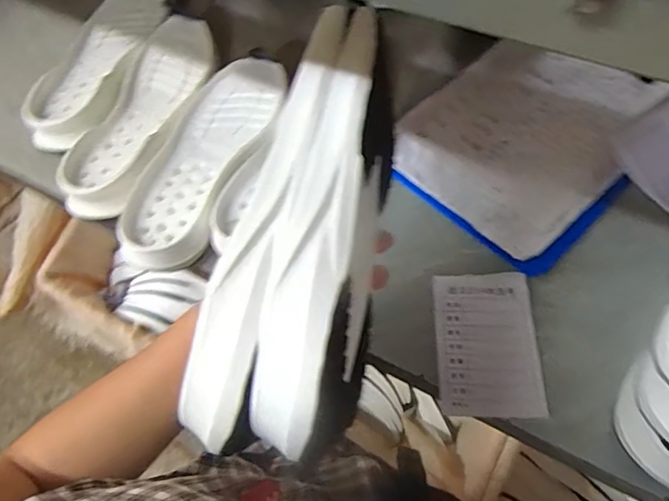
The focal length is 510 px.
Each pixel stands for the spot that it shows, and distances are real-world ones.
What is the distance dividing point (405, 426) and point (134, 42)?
0.909m

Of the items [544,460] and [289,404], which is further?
[544,460]

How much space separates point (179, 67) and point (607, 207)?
20.69 inches

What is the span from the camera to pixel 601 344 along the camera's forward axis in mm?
427

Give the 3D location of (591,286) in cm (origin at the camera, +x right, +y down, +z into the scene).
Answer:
(23.0, 3.3, 45.5)

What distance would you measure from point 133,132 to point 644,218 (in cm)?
54.4

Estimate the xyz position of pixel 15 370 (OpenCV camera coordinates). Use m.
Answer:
(-0.931, 0.349, 1.478)

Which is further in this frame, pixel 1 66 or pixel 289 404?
pixel 1 66

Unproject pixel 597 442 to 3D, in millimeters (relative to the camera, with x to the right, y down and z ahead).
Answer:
(204, 149, 394)

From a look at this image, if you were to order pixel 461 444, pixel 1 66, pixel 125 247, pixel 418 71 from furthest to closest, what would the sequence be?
pixel 461 444 → pixel 1 66 → pixel 418 71 → pixel 125 247

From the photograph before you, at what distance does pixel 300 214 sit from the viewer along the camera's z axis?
0.902ft

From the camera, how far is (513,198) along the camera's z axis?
19.96 inches

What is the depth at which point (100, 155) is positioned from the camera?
0.556 m

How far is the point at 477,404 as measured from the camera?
422 millimetres

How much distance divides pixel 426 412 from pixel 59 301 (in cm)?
80.1

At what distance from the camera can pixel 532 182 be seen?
51.4 centimetres

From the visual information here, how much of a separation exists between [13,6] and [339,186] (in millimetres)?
776

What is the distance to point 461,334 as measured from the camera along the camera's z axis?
1.487 ft

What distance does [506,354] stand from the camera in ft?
1.456

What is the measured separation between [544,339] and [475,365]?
0.218ft

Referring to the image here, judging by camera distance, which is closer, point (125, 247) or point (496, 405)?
point (496, 405)

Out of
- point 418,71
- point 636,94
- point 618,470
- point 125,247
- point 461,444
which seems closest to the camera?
point 618,470

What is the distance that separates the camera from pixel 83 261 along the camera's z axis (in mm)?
1141
